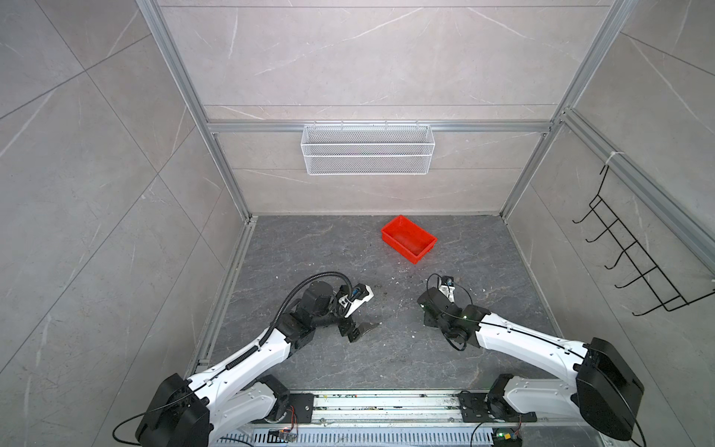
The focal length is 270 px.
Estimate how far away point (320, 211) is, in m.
1.268
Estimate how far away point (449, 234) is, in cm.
117.3
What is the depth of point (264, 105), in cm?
89.8
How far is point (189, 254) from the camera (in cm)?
88.0
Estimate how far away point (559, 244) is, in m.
0.950
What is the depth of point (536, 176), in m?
1.076
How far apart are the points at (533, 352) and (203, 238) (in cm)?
100.2
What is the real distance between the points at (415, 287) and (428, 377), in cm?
30.2
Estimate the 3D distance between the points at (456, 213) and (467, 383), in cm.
73.0
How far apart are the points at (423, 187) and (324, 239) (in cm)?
47.9
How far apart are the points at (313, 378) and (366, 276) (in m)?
0.385
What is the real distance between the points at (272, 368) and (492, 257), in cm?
89.9
